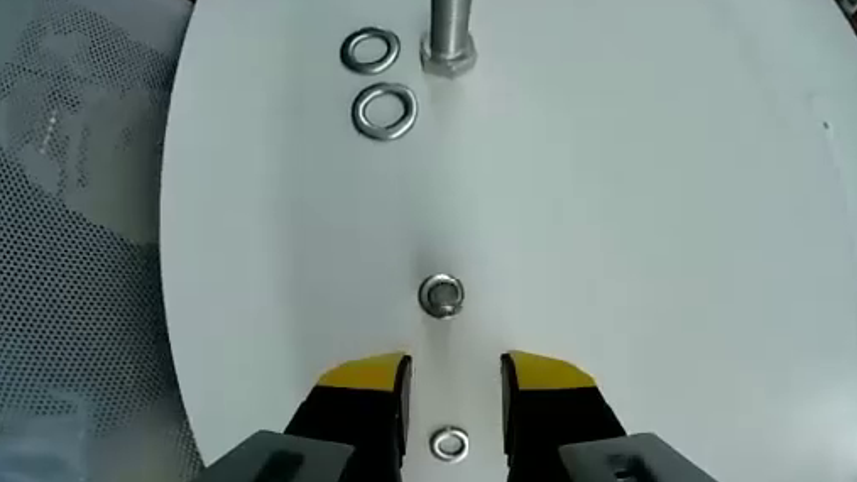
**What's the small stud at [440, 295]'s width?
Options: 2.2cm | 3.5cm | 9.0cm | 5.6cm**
2.2cm

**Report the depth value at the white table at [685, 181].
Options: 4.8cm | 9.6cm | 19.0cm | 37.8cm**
19.0cm

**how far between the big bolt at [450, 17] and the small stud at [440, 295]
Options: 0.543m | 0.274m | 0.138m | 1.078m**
0.138m

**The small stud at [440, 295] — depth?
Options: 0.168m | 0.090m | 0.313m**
0.168m

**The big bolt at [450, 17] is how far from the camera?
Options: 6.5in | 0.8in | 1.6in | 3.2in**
6.5in

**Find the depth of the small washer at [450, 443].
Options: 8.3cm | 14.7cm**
14.7cm

